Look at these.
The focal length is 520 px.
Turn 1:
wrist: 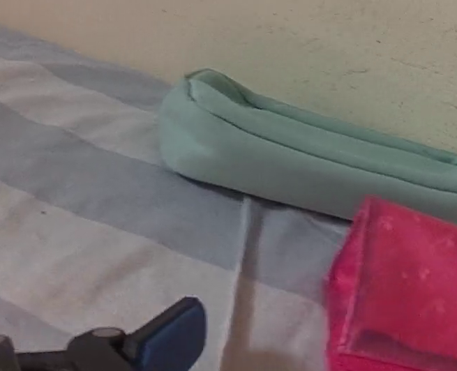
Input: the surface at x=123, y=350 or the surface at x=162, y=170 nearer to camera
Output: The surface at x=123, y=350.
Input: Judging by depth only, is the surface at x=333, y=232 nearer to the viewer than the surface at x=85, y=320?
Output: No.
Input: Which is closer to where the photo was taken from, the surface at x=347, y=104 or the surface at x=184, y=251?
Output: The surface at x=184, y=251.
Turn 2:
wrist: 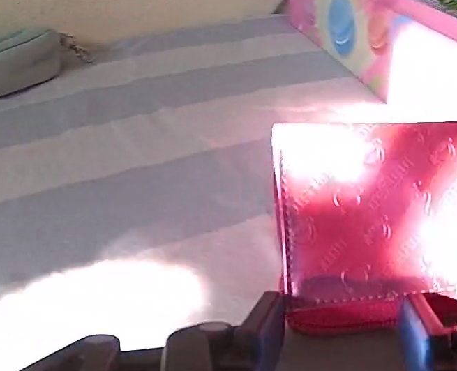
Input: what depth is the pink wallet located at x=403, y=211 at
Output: 6.1 inches.
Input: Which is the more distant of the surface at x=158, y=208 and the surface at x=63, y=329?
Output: The surface at x=158, y=208.
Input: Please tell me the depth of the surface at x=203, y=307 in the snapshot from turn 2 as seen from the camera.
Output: 7.3 inches.
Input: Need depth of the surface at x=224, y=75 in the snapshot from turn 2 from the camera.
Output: 14.4 inches.
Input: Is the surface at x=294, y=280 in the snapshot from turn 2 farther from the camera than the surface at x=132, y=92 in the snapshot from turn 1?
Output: No.
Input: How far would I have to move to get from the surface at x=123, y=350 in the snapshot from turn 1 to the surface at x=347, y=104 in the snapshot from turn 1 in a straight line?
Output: 11.3 inches.
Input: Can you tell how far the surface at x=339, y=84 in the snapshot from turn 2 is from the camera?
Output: 13.5 inches.
